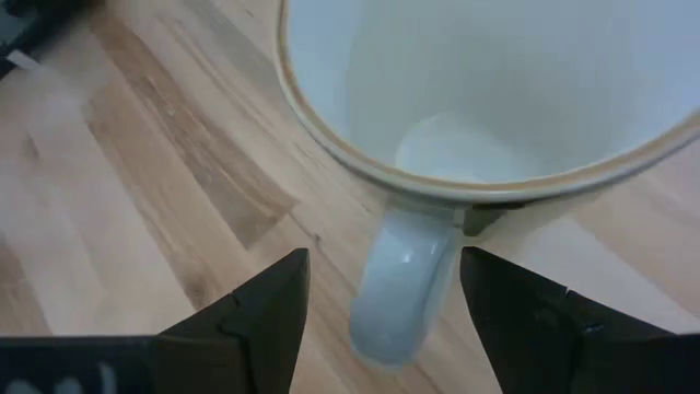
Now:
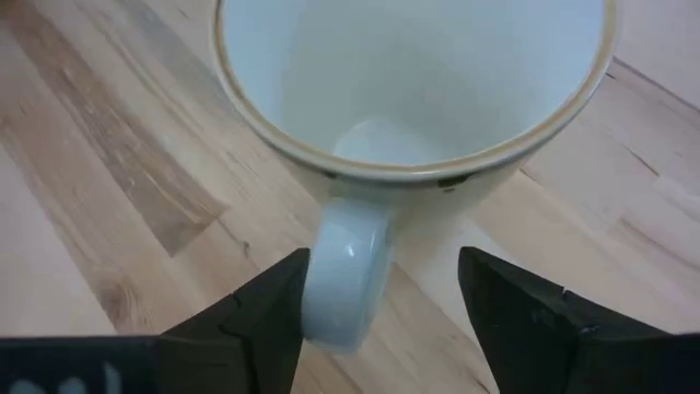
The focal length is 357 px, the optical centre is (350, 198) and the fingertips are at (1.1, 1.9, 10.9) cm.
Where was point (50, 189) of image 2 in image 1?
[140, 187]
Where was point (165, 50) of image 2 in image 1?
[234, 49]
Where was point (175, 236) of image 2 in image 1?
[249, 230]
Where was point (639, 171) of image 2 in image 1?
out of view
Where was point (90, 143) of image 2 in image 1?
[170, 143]
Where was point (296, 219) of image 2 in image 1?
[367, 211]
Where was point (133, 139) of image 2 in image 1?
[208, 137]
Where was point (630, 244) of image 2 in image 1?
out of view
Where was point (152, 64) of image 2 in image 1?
[223, 63]
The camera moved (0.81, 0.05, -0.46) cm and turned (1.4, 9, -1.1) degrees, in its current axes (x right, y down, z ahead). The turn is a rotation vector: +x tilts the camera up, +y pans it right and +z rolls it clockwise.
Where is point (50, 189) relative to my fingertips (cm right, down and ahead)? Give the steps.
Match in image 1: (140, 187)
Lens distortion: small
Without the rotation = (140, 187) rotated by (-1.4, -9, 1.1) degrees = (56, 190)
Disparity in x = 56 − 50 = 6 px, too small to triangulate
Depth ≈ 21.5 cm
Right of the camera ≈ -18.3 cm
Down from the camera ≈ -0.5 cm
From the fingertips = (right, down, depth) − fingertips = (-18.3, -0.5, 21.5) − (1.1, 1.9, 10.9) = (-19.4, -2.4, 10.6) cm
Would the fingertips close on that exact spot? no
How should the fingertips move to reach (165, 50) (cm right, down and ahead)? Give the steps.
Match in image 1: (234, 49)
Lens distortion: small
Without the rotation = (234, 49) rotated by (-1.4, -9, 1.1) degrees = (173, 47)
Disparity in x = 173 − 165 = 8 px, too small to triangulate
Depth ≈ 23.9 cm
Right of the camera = (x − centre x) × depth ÷ focal length = (165 − 350) × 23.9 ÷ 357 = -12.4 cm
Down from the camera = (y − centre y) × depth ÷ focal length = (50 − 198) × 23.9 ÷ 357 = -9.9 cm
From the fingertips = (right, down, depth) − fingertips = (-12.4, -9.9, 23.9) − (1.1, 1.9, 10.9) = (-13.5, -11.8, 13.0) cm
Would the fingertips close on that exact spot? no
